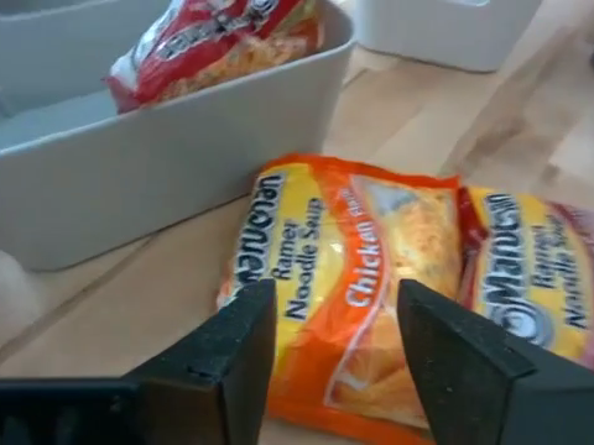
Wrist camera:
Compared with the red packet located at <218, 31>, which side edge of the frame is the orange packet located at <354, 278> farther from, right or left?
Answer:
left
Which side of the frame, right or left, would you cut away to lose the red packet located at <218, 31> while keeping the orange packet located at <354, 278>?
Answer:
left
